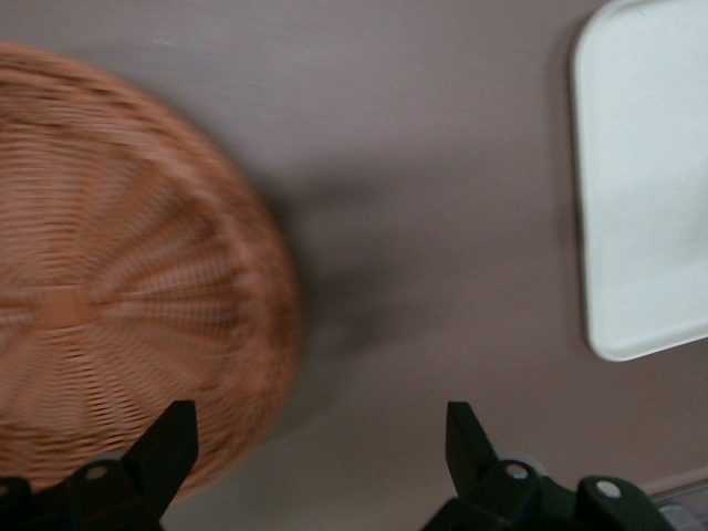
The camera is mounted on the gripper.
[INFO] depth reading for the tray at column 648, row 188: 313 millimeters
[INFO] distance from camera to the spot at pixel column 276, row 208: 285 millimeters
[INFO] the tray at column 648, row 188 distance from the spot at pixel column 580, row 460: 252 millimeters
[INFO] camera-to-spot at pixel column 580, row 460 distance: 398 millimeters
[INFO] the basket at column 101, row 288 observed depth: 279 millimeters
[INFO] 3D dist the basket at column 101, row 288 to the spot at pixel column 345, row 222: 166 millimeters
